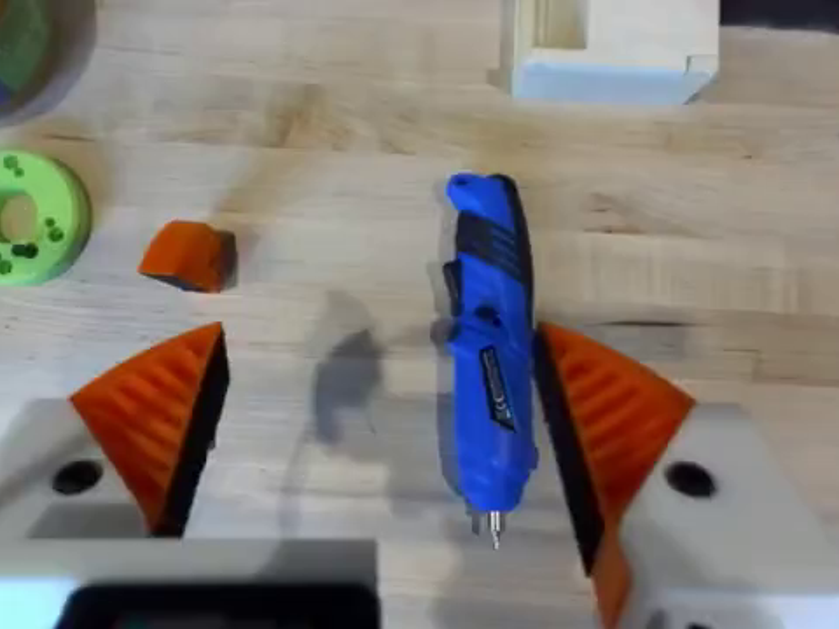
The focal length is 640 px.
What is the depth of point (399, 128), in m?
0.430
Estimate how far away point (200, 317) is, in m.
0.423
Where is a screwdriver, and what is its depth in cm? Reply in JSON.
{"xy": [486, 341], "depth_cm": 37.4}
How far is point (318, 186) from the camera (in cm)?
42.8
